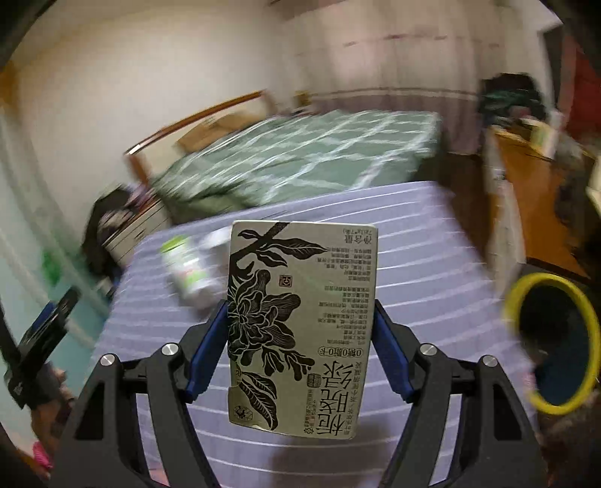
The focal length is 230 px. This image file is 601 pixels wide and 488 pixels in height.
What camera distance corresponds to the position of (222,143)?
1.914 meters

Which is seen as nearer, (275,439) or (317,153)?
(275,439)

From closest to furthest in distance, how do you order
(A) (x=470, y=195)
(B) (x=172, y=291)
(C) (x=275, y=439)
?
(C) (x=275, y=439)
(B) (x=172, y=291)
(A) (x=470, y=195)

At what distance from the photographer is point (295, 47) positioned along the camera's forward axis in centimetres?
240.7

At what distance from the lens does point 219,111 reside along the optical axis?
220.6 cm

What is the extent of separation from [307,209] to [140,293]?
1.154ft

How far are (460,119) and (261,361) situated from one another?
293.6 cm

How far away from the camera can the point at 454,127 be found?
1.942m

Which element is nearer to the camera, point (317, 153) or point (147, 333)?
point (147, 333)

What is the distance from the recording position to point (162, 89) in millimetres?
1662

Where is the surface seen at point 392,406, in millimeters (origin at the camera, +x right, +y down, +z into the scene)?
(81, 139, 151)

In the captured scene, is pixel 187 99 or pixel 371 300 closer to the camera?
pixel 371 300

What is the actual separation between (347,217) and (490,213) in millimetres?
1733

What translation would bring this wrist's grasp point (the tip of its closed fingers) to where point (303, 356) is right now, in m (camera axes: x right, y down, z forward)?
(0.001, 0.016, -0.029)

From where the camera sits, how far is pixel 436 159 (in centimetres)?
128.0

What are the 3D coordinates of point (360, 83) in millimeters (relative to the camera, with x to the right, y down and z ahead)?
(800, -2074, 2352)

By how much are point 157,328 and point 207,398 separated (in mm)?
151

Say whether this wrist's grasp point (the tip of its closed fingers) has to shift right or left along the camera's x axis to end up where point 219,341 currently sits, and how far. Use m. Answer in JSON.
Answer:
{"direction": "left", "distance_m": 0.036}

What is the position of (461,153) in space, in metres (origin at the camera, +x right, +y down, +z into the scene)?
(1.943, -1.093, 2.077)

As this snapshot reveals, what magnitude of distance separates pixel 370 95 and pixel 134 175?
285.9 centimetres

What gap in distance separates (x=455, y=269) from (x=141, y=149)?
243.4cm

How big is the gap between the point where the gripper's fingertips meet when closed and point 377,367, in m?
0.119

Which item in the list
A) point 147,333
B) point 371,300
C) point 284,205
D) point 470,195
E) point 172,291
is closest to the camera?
point 371,300

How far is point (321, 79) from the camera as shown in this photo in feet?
8.490

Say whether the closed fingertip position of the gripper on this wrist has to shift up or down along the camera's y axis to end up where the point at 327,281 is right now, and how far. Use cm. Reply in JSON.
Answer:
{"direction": "up", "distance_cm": 2.0}

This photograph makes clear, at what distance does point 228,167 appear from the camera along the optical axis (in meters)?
1.438

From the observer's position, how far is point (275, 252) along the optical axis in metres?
0.110
